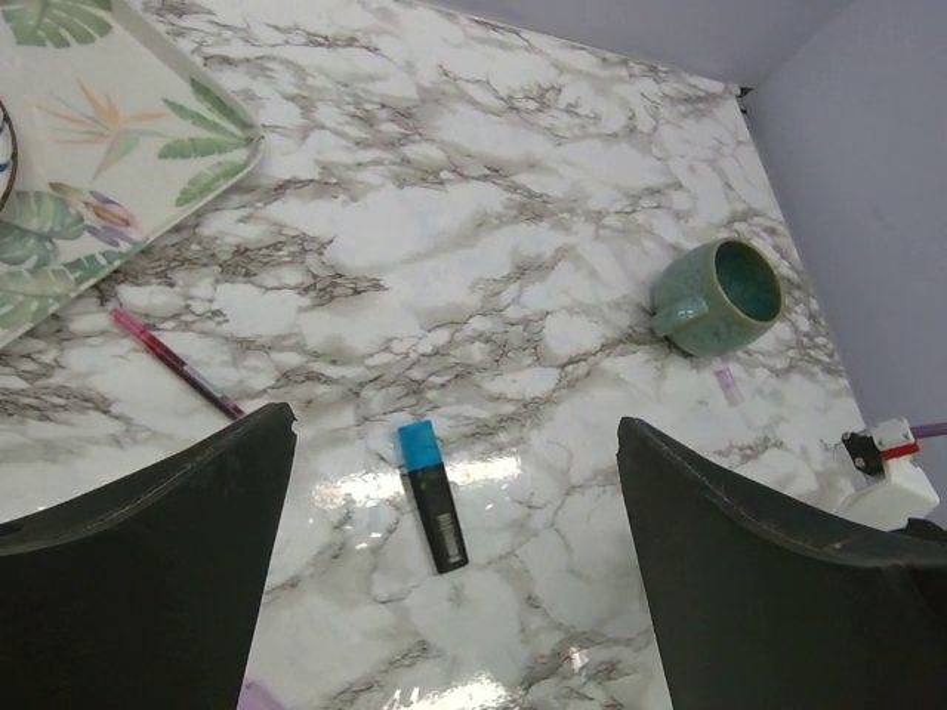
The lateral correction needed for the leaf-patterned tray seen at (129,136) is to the left.
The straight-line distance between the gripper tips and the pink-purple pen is 28.9 cm.
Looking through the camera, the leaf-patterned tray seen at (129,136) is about 40.7 cm away.
